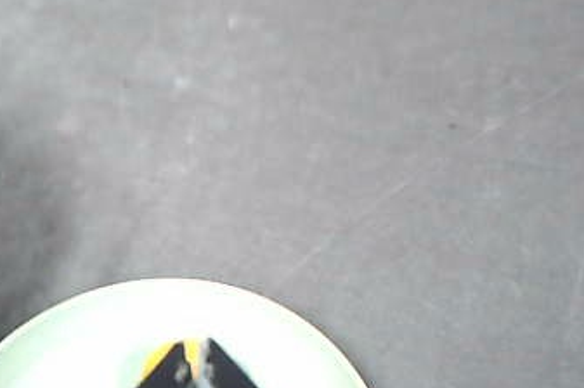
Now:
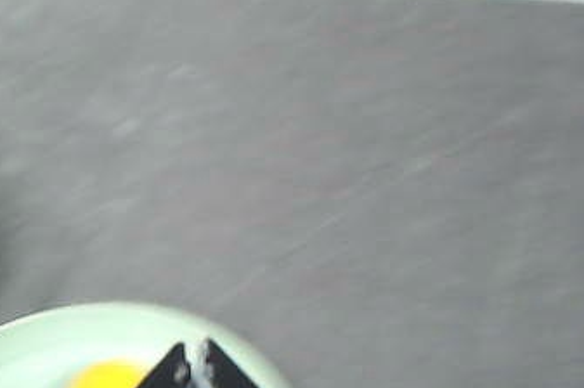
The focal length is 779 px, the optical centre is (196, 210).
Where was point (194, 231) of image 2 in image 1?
[258, 197]
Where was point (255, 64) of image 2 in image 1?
[314, 13]
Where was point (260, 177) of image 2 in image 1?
[324, 138]
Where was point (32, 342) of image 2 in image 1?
[100, 317]
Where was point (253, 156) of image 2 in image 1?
[316, 115]
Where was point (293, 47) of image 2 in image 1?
out of view
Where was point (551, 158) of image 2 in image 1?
out of view
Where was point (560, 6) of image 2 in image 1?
out of view
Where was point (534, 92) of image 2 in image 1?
out of view
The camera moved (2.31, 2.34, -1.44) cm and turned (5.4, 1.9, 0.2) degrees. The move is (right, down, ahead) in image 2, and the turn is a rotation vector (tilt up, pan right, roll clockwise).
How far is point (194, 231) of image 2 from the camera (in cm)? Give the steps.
Match in image 1: (258, 197)
Lens distortion: small
Corrected for the turn = (258, 197) rotated by (-5.4, -1.9, -0.2) degrees = (232, 270)
Parallax in y = 270 − 231 = 39 px
Pixels from centre = 270 − 210 = 60 px
Depth = (focal length × move down − pixels from centre × move ahead) / parallax = (779 × 2.34 − 60 × (-1.44)) / 39 = (1822.86 − (-86.4)) / 39 = 1909.26 / 39 = 49.0 cm
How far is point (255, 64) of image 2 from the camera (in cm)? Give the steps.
Match in image 1: (314, 13)
Lens distortion: small
Corrected for the turn = (314, 13) rotated by (-5.4, -1.9, -0.2) degrees = (285, 90)
Parallax in x = 285 − 255 = 30 px
Pixels from centre = 285 − 196 = 89 px
Depth = (focal length × move right − pixels from centre × move ahead) / parallax = (779 × 2.31 − 89 × (-1.44)) / 30 = (1799.49 − (-128.16)) / 30 = 1927.65 / 30 = 64.3 cm
